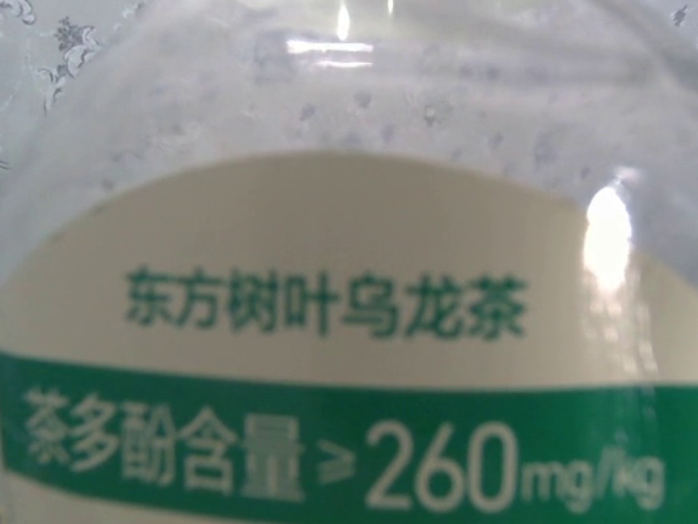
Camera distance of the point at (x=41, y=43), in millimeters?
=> 220 mm.
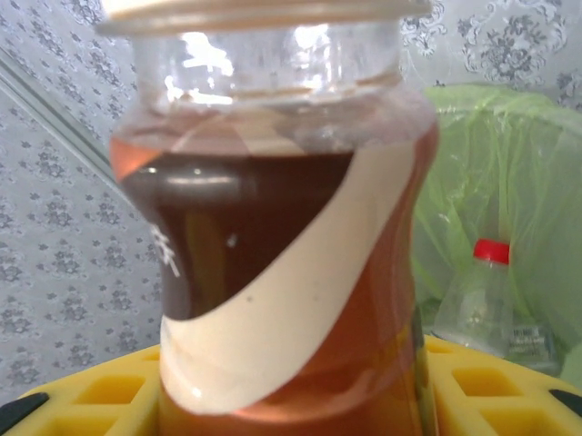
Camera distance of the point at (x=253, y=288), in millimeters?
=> 51 mm.
